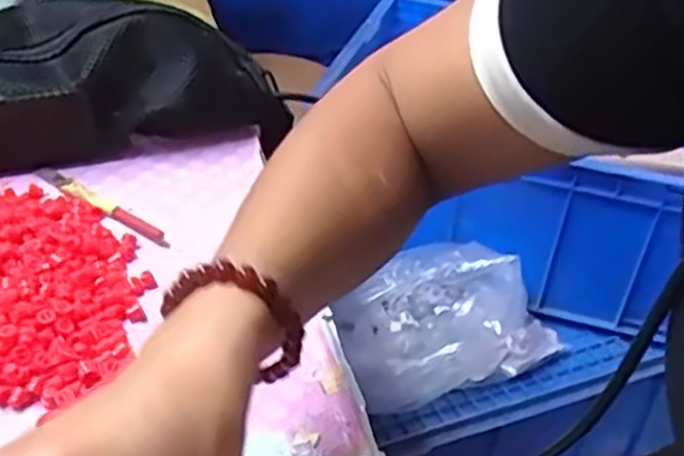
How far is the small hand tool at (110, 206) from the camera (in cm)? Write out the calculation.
Edge pixels: (38, 171), (169, 245)
True size parallel to the image plane ≈ 10.0 cm
Size in pixels = √((169 − 38)² + (245 − 171)²) = 150 px
Focal length ≈ 800 px
Distance from the camera = focal length × true size ÷ size in pixels = 800 × 10.0 ÷ 150 = 53.3 cm
